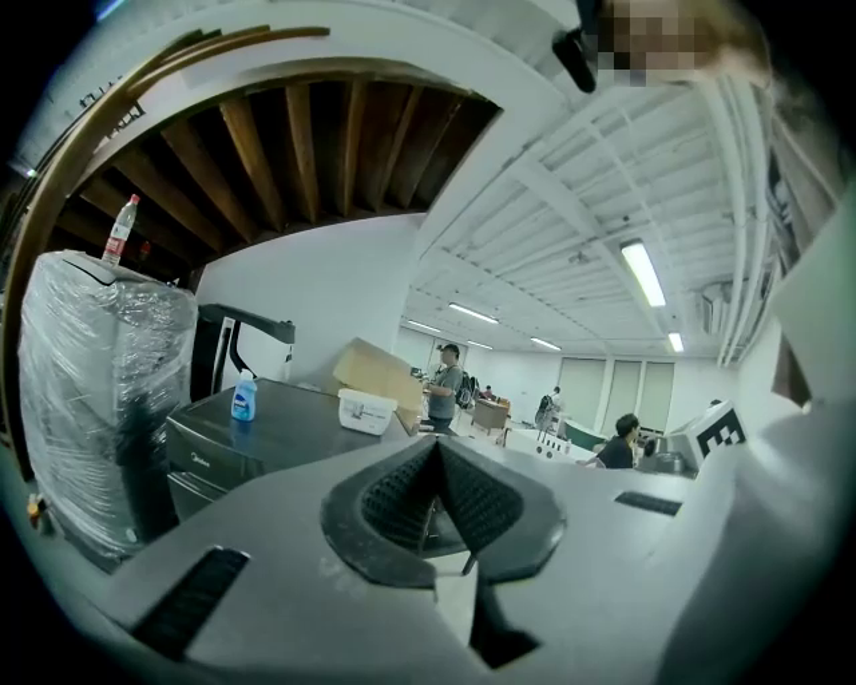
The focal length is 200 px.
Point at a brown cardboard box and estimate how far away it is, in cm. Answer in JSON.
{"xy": [364, 367], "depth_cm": 114.6}
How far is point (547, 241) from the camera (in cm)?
186.0
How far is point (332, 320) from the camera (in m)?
1.585
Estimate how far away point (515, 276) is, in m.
2.755
